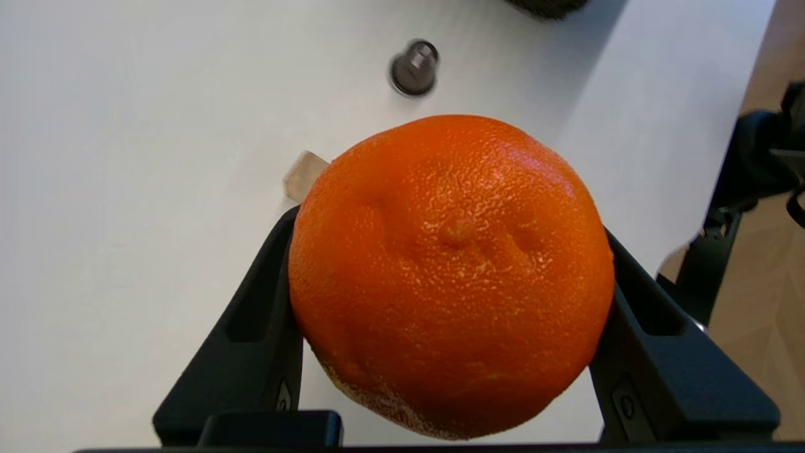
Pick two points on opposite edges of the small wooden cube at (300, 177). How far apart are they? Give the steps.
Actual span ≈ 3.0 cm
Opposite edges: (288, 197), (316, 155)
Span in pixels = √((316 − 288)² + (197 − 155)²) = 50 px
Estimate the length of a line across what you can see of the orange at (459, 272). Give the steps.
Actual span ≈ 6.1 cm
Opposite edges: (311, 347), (595, 205)
Span in pixels = √((595 − 311)² + (347 − 205)²) = 318 px
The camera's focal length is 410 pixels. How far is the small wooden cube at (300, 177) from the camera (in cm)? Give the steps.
Distance = focal length × actual span ÷ span in pixels = 410 × 3.0 ÷ 50 = 24.6 cm
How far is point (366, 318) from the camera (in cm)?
6.9
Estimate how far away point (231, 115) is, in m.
0.259
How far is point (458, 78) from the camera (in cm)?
30.5
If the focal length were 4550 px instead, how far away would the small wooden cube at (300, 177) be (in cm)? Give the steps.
Distance = focal length × actual span ÷ span in pixels = 4550 × 3.0 ÷ 50 = 273.0 cm
